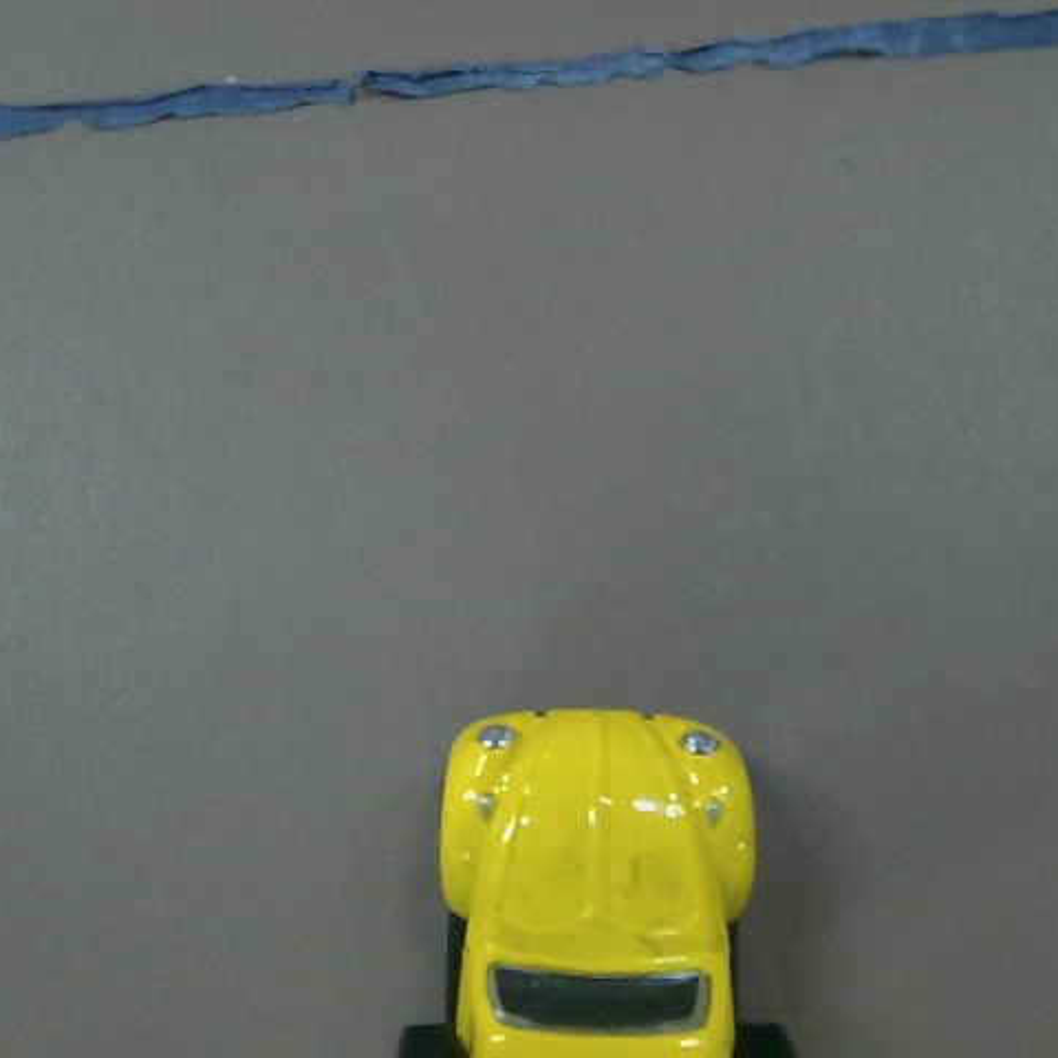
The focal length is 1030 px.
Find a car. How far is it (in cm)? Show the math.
Position in the image: (598, 827)
Endpoints: (441, 883), (752, 883)
Span in the image = 752 - 441 = 311 px
Actual span ≈ 4.3 cm
Distance from the camera = focal length × actual span / span in the image = 1030 × 4.3 / 311 = 14.2 cm
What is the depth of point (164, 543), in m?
0.196
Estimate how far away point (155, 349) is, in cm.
20.6
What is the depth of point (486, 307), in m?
0.205
